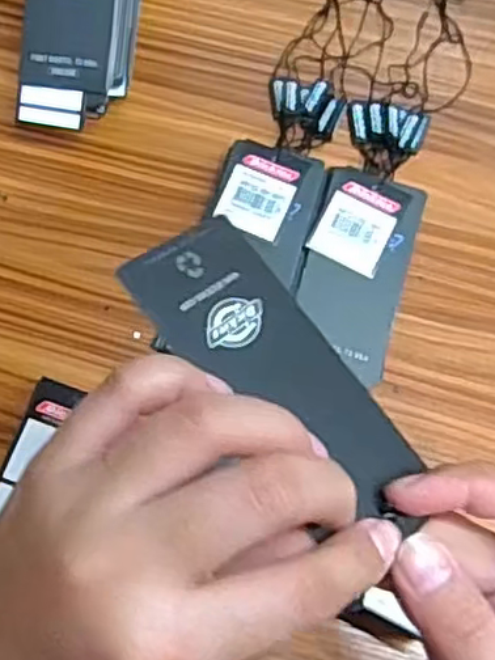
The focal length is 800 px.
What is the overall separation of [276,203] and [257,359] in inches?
8.11

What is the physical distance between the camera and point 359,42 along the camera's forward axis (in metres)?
0.50

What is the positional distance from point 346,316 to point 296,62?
0.556 feet

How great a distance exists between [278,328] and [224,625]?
94 millimetres

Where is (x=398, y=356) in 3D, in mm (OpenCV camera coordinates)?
(76, 14, 426)

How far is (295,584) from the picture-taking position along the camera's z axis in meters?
0.18

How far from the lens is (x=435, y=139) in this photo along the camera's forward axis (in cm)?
47.6

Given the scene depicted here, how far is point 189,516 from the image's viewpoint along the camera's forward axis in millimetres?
174

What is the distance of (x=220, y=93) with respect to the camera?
0.47m

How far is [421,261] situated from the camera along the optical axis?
446 millimetres

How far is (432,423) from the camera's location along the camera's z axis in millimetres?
415

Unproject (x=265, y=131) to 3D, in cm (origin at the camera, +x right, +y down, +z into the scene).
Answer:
(0.9, -11.4, 46.5)

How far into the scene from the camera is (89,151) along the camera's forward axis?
451mm

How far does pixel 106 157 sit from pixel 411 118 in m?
0.17

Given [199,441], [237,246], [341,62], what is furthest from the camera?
[341,62]

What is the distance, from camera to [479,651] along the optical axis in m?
0.21

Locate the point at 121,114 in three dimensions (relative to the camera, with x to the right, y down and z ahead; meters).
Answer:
(-0.074, -0.126, 0.460)

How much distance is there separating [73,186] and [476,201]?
22.4 cm

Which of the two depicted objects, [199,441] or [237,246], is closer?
[199,441]

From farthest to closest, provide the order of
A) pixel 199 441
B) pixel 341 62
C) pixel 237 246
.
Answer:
1. pixel 341 62
2. pixel 237 246
3. pixel 199 441

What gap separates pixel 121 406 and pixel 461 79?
14.80 inches

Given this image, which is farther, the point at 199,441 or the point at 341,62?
the point at 341,62
